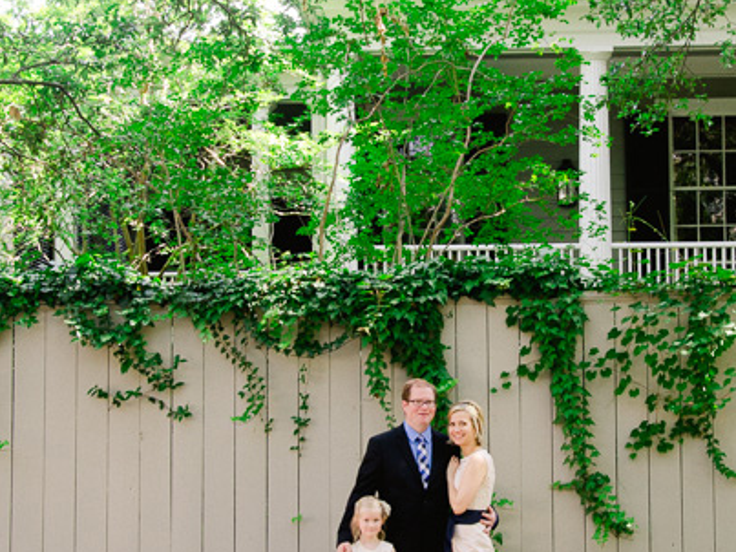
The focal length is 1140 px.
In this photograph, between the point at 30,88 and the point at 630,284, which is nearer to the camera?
the point at 630,284

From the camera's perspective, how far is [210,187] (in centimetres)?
1018

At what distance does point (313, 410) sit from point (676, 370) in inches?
80.5

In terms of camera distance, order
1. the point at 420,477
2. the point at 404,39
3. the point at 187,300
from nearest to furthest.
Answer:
1. the point at 420,477
2. the point at 187,300
3. the point at 404,39

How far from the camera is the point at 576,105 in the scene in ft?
34.4

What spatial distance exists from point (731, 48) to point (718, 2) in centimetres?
175

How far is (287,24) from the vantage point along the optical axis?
998 cm

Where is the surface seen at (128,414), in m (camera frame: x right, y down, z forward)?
(-1.36, 0.79, 6.58)

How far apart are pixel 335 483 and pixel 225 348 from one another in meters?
0.99

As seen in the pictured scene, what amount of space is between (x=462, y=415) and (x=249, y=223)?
518 centimetres

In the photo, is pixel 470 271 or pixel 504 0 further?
pixel 504 0

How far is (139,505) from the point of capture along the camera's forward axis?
651 centimetres

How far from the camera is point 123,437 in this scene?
6.56m

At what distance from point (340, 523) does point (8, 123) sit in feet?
22.7

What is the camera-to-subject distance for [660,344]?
245 inches

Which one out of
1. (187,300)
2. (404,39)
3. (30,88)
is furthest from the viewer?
(30,88)

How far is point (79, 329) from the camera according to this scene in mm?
6468

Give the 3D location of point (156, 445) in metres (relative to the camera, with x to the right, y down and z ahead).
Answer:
(-1.20, 0.96, 6.54)

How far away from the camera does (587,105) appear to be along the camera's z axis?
9914 mm

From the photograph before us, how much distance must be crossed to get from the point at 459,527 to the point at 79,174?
6.50m

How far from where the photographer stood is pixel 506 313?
6376 millimetres

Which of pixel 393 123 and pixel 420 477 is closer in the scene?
pixel 420 477

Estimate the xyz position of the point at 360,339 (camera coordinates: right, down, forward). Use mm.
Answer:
(-39, 358, 6464)
